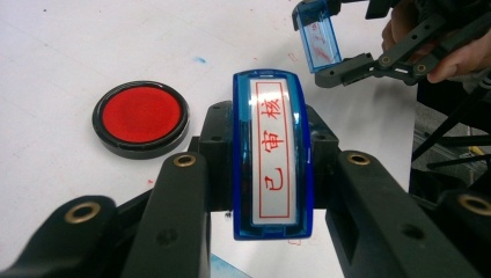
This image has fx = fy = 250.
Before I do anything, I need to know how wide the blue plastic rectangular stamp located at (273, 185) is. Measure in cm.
2.4

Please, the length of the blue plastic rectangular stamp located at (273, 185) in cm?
6.0

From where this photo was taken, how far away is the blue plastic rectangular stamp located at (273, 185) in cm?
8.0

